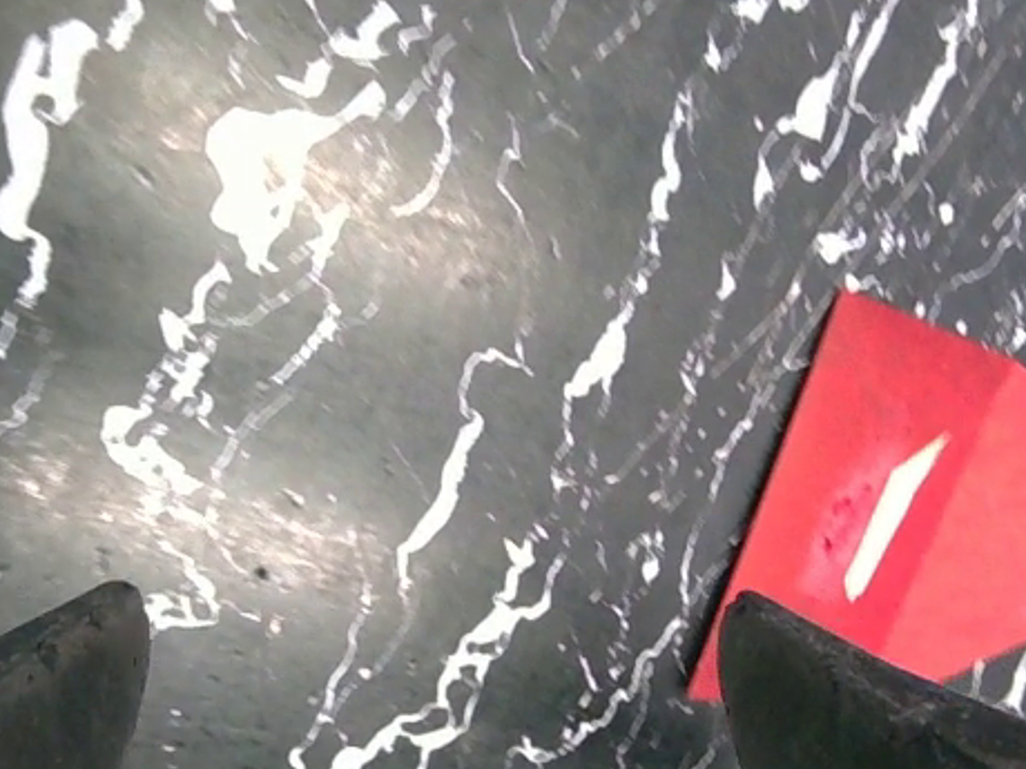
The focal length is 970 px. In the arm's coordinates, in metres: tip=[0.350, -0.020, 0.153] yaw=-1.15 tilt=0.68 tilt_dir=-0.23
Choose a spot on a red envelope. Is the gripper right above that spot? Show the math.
Red envelope: at (917, 524)
Spot straight below the gripper: (215, 396)
Offset right in the picture ≈ 0.287 m
Offset up in the picture ≈ -0.085 m
Picture right, in the arm's axes = (cos(yaw), sin(yaw)) = (cos(-1.15), sin(-1.15)) = (0.408, -0.913)
Picture up, in the arm's axes = (-sin(yaw), cos(yaw)) = (0.913, 0.408)
Move = offset right × picture right + offset up × picture up = 0.287 × (0.408, -0.913) + (-0.085) × (0.913, 0.408) = (0.039, -0.297) m
New position = tip + move = (0.350, -0.020) + (0.039, -0.297) = (0.389, -0.317) m
Length of the move = √(0.039² + (-0.297)²) = 0.300 m
Lined up (within 0.02 m)? 0.300 ≥ 0.02, so no
